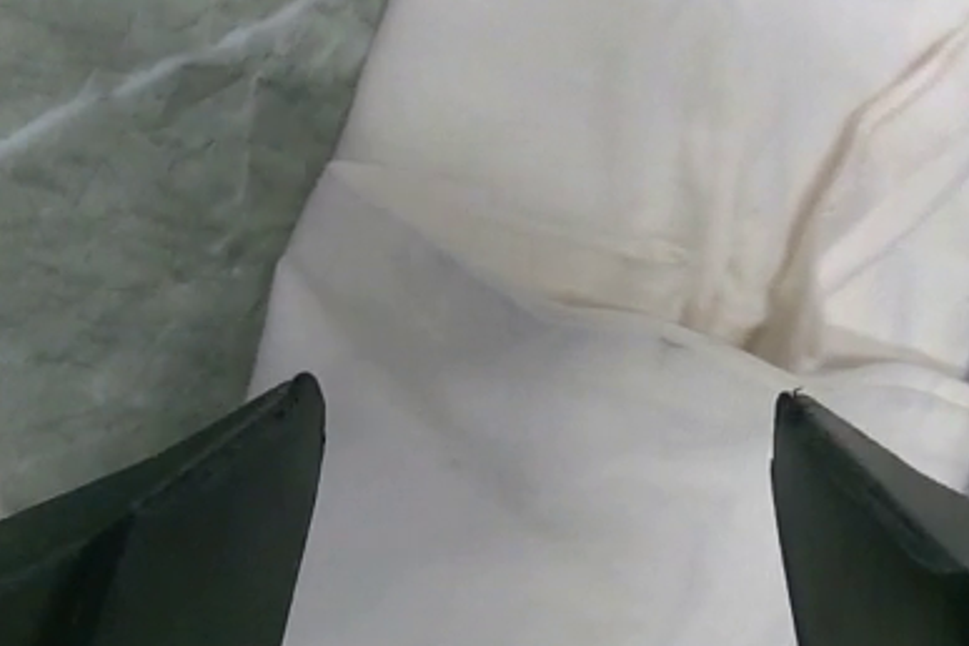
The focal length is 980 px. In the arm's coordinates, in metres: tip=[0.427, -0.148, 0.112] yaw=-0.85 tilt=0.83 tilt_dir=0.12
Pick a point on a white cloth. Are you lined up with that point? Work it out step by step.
White cloth: pixel (752, 11)
Where the gripper would land if it went straight down: (343, 287)
Offset right in the picture ≈ 0.118 m
Offset up in the picture ≈ 0.067 m
Picture right, in the arm's axes = (cos(yaw), sin(yaw)) = (cos(-0.85), sin(-0.85)) = (0.660, -0.751)
Picture up, in the arm's axes = (-sin(yaw), cos(yaw)) = (0.751, 0.660)
Move = offset right · picture right + offset up · picture up = 0.118 · (0.660, -0.751) + 0.067 · (0.751, 0.660) = (0.128, -0.044) m
Target = tip + move = (0.427, -0.148) + (0.128, -0.044) = (0.555, -0.192) m
Length of the move = √(0.128² + (-0.044)²) = 0.135 m
Lined up (within 0.02 m)? 0.135 ≥ 0.02, so no
